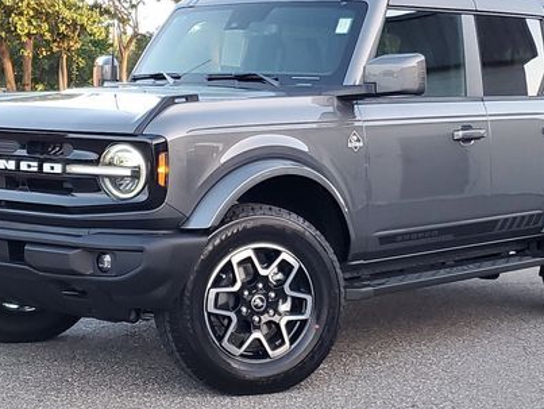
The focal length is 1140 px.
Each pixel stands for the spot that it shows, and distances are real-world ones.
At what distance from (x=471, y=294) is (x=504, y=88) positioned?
1.88m

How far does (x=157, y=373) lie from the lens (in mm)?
5582

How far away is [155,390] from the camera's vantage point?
207 inches

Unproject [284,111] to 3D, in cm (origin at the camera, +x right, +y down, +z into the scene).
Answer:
(6, -44, 536)

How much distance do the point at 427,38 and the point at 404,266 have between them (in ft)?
4.24

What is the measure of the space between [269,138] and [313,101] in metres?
0.39

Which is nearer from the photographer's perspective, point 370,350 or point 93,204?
point 93,204

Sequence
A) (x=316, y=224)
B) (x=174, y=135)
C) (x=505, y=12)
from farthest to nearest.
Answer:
(x=505, y=12) > (x=316, y=224) > (x=174, y=135)

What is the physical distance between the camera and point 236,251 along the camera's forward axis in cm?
508

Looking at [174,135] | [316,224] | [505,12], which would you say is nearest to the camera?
[174,135]

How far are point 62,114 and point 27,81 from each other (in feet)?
122

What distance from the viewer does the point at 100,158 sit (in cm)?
485

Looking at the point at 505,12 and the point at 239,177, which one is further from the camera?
the point at 505,12

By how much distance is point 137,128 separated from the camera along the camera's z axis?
15.8 ft

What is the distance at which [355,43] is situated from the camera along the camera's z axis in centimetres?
594

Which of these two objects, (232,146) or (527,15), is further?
(527,15)

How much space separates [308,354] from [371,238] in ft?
2.57

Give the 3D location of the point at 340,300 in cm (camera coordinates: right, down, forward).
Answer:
(33, 45, 542)

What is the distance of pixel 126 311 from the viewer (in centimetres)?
493

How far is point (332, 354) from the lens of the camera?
6066 mm

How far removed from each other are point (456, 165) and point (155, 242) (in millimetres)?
2097

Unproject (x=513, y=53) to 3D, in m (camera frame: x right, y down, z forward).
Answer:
(1.46, -0.91, 6.89)

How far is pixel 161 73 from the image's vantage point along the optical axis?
661 cm
